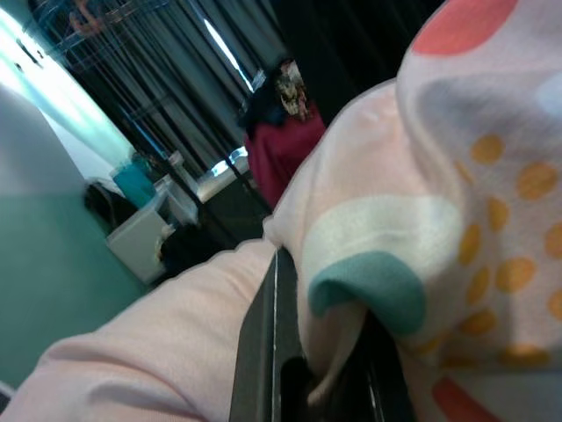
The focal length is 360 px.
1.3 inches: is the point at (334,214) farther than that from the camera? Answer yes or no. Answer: yes
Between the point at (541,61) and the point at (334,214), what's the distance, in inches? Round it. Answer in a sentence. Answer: The straight-line distance between the point at (541,61) and the point at (334,214) is 2 inches.
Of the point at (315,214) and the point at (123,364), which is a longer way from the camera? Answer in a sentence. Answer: When the point at (315,214) and the point at (123,364) are compared by camera distance, the farther is the point at (123,364).
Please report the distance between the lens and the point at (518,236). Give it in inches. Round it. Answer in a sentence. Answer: The z-distance from the camera to the point at (518,236) is 3 inches.
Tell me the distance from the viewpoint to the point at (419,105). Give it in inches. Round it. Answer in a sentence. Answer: The photo places the point at (419,105) at a depth of 3 inches.
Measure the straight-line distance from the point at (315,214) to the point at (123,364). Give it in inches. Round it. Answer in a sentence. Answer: The point at (123,364) lies at a distance from the point at (315,214) of about 3 inches.
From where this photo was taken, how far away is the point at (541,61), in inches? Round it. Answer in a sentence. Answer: From where the picture was taken, the point at (541,61) is about 3 inches away.
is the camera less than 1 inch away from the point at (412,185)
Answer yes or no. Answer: no
